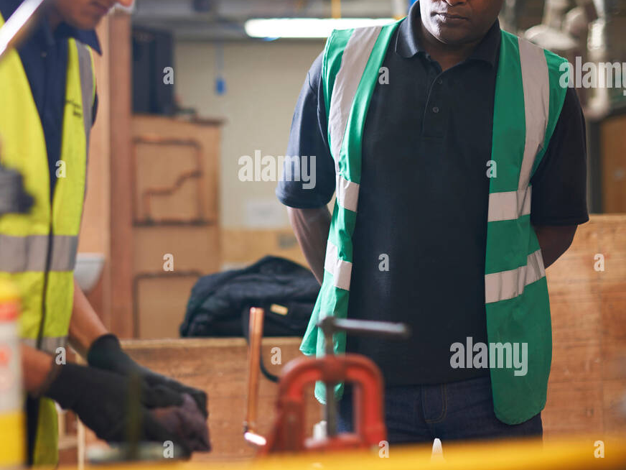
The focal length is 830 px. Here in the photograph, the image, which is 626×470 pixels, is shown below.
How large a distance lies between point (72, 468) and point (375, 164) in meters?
2.80

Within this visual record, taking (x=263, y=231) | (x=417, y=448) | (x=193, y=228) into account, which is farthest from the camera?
(x=263, y=231)

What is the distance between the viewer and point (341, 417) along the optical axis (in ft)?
5.96

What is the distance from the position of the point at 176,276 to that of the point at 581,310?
3223 millimetres

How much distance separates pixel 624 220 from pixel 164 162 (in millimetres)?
3515

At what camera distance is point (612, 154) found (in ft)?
32.0

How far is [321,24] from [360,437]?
7.83m

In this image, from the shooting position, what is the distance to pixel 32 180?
126cm

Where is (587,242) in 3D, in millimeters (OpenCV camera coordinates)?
(1095, 29, 3369)

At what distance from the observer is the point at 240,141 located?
1031 cm

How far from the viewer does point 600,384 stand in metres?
3.33

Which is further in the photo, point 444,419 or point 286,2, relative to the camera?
point 286,2

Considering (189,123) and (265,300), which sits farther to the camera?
(189,123)

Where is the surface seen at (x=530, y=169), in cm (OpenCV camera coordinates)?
(47, -14, 182)

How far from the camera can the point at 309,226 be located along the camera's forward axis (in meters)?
2.04

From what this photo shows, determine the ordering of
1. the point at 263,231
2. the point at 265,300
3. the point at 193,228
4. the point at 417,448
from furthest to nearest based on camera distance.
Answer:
the point at 263,231
the point at 193,228
the point at 265,300
the point at 417,448

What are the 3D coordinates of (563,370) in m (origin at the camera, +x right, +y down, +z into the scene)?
(0.97, 0.53, 3.30)

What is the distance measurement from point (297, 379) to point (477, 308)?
0.80 meters

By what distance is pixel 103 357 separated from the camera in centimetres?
141

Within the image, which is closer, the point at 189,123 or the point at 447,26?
the point at 447,26

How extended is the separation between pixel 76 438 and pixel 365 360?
3.30 meters

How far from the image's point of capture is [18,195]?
815mm

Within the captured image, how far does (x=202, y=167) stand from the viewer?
6302 mm
